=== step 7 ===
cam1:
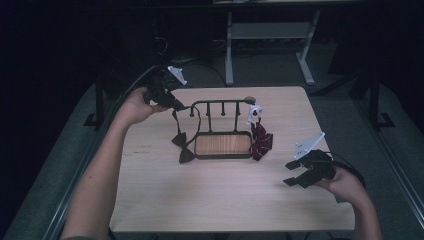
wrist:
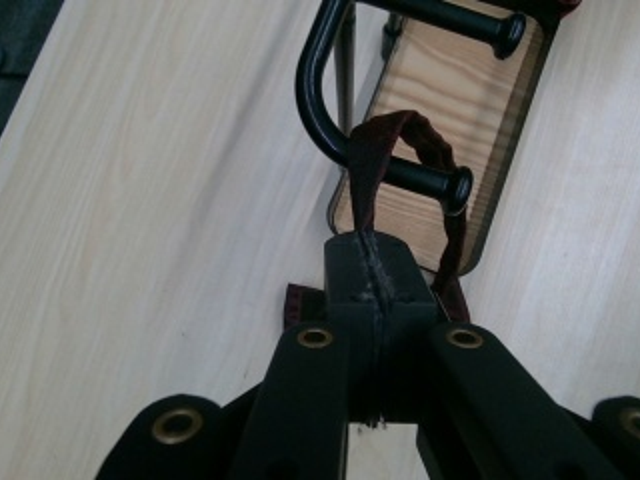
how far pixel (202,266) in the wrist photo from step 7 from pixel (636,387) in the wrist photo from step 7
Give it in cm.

29.8

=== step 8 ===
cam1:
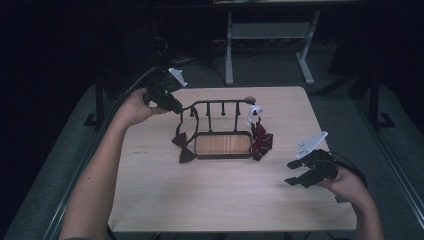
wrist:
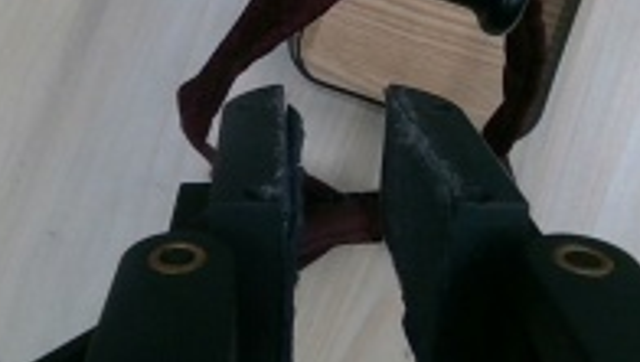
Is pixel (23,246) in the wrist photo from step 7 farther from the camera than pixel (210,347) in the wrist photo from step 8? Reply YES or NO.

YES

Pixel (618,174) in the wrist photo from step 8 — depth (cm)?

29.3

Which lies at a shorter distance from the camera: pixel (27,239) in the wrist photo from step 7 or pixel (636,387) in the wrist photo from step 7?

pixel (636,387) in the wrist photo from step 7

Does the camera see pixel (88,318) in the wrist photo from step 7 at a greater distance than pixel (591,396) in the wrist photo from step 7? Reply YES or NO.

YES

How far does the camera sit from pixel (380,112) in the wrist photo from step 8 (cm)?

29.7

